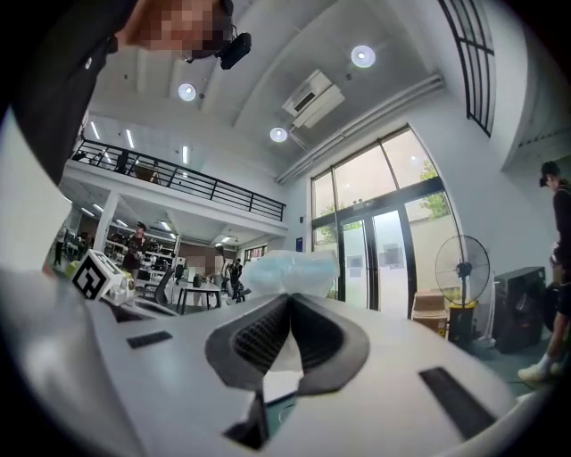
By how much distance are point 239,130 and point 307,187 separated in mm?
3629

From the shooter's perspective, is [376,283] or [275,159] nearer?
[376,283]

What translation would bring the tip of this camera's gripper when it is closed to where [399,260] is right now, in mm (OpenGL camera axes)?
(2242, -620, -2173)

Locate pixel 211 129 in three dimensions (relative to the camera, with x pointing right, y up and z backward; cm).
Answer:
(-308.4, 382.0, -417.9)

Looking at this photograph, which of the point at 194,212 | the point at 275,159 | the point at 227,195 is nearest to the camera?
the point at 194,212

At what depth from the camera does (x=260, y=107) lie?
376.6 cm

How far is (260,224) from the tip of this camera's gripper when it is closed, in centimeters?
445.0

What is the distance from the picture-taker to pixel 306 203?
4.561m

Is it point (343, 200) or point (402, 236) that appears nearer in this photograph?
point (402, 236)

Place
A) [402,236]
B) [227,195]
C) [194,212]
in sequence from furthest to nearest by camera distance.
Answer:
[227,195] > [194,212] > [402,236]

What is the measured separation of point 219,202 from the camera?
13.423ft

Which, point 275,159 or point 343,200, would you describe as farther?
point 275,159

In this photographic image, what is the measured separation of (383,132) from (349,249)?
3.394 m

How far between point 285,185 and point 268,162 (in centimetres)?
126.5

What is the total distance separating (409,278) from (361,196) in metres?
2.240

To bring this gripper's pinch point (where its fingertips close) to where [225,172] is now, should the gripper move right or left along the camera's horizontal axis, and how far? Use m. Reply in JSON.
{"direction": "left", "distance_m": 2.297}

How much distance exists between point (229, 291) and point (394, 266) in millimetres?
3474

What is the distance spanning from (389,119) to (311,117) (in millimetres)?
2217

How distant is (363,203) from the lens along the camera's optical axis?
3168 millimetres

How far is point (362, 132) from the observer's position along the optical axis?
3.197 meters

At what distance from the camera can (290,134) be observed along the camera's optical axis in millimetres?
4058

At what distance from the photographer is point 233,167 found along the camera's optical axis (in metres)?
4.648

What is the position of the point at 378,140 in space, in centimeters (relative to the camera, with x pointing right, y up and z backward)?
(253.8, 247.6, -305.5)

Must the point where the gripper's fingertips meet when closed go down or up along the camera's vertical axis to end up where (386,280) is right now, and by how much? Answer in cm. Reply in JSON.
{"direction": "down", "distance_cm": 107.2}

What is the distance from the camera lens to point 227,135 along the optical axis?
454.5cm

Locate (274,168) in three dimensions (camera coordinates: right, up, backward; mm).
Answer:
(-674, 2594, -5635)

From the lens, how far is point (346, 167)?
3927mm
